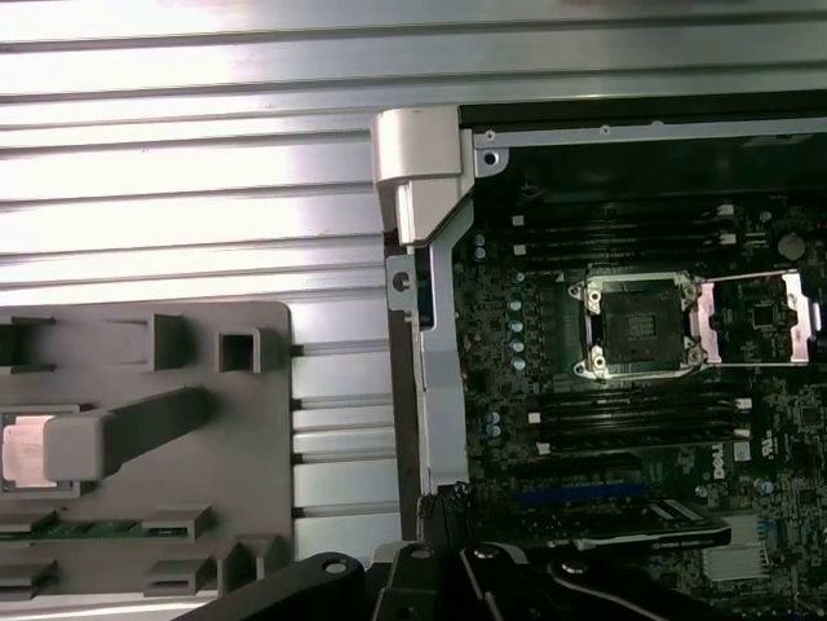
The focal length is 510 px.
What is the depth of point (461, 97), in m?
0.39
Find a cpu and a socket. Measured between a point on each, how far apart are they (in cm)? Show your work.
Cpu: at (23, 454), depth: about 35.2 cm
Socket: at (636, 324), depth: about 36.5 cm
Difference across the image: about 44.0 cm
Depth difference = 36.5 - 35.2 = 1.3 cm
Straight-line distance = sqrt(difference across the image^2 + depth difference^2) = sqrt(44.0^2 + 1.3^2) = 44.0 cm
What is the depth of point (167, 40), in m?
0.38
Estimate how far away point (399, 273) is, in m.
0.23
